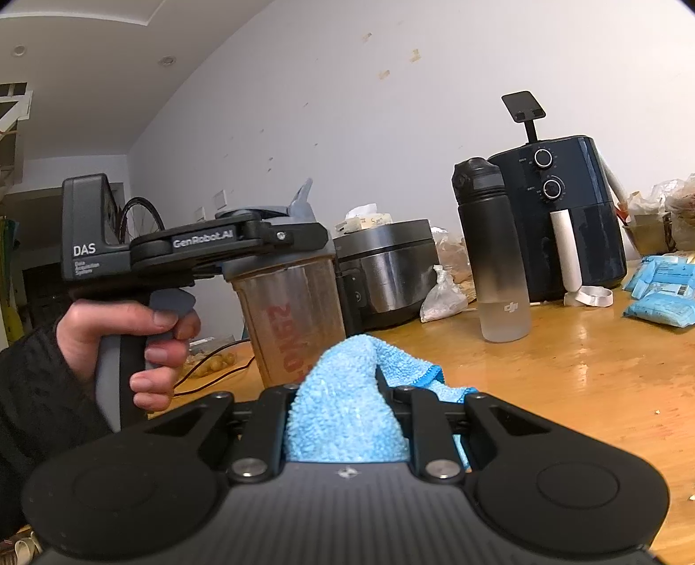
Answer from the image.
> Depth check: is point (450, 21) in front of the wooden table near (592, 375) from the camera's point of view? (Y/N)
N
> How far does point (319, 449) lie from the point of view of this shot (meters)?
0.071 m
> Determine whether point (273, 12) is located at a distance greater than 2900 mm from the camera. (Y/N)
N
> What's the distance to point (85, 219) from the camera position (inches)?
6.1 in
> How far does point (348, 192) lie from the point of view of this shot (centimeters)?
123.4 cm
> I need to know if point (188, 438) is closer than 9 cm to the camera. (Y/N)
Y
